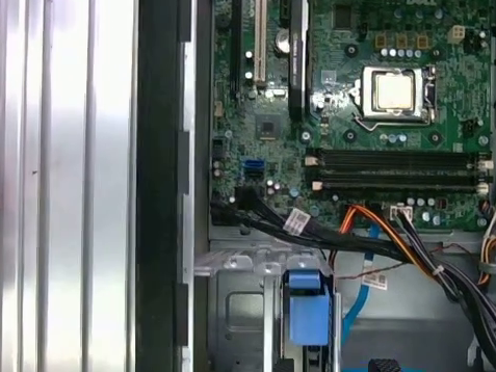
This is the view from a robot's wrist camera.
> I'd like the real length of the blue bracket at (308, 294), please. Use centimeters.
Around 4.1 cm
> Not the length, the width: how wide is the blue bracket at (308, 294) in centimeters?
Around 2.2 cm
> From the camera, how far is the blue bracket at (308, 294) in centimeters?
Around 22.2 cm
